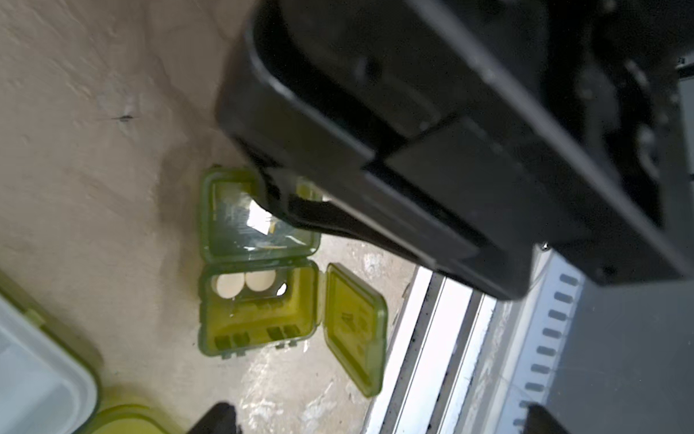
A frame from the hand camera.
The surface at (288, 415) has a depth from the camera of 17 centimeters.
The estimated distance from the surface at (238, 189) to the surface at (151, 293) is 5 centimeters.
The Euclidean distance from the surface at (575, 347) to the surface at (68, 403) measures 26 centimeters.
From the lens, the surface at (68, 403) is about 14 centimeters away.
As the crow flies, the surface at (254, 416) to the surface at (635, 378) is 28 centimeters.
The surface at (238, 189) appears at a camera distance of 13 centimeters.
